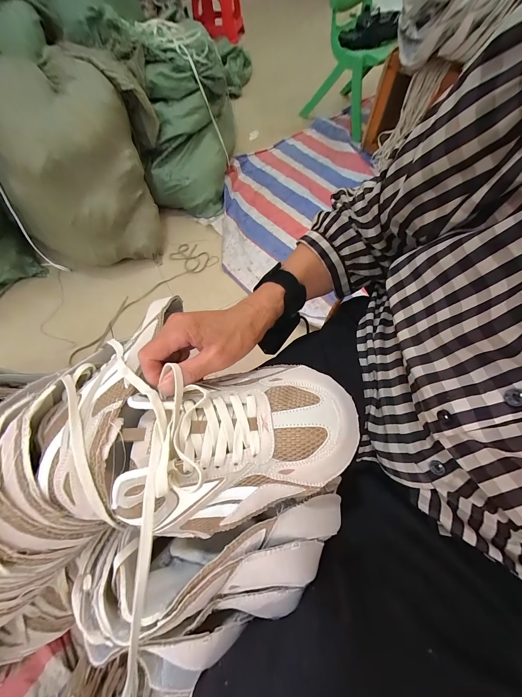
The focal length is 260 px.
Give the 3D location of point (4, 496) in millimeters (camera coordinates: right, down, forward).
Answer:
(-204, 118, 209)

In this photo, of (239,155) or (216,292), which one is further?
(239,155)

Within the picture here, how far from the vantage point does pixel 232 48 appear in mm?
1261

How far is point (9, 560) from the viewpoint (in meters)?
0.212

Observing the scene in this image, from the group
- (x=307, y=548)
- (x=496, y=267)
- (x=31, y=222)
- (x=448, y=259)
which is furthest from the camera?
(x=31, y=222)

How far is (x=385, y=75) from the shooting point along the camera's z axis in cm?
92.4

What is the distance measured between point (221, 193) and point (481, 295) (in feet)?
3.557

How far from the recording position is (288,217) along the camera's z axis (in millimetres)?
1031

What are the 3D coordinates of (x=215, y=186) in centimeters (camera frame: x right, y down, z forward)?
(-18.3, -64.8, 104.8)

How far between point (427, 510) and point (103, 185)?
36.90 inches

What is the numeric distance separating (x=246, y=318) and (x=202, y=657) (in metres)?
0.293

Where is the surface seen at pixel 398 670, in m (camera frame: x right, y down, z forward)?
(0.095, 0.222, 0.181)

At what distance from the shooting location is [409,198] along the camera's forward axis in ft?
0.691

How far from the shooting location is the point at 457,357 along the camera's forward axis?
194mm

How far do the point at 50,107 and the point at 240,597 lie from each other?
1174mm

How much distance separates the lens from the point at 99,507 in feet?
0.698

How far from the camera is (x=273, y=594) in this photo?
225 millimetres

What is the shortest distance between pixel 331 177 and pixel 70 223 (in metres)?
0.963

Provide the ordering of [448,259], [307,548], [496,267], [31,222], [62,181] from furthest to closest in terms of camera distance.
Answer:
1. [31,222]
2. [62,181]
3. [307,548]
4. [448,259]
5. [496,267]

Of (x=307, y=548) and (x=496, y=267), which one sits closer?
(x=496, y=267)

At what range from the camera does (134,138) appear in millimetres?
875

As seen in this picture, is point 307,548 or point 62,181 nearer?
point 307,548

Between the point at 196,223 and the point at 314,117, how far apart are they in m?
0.761
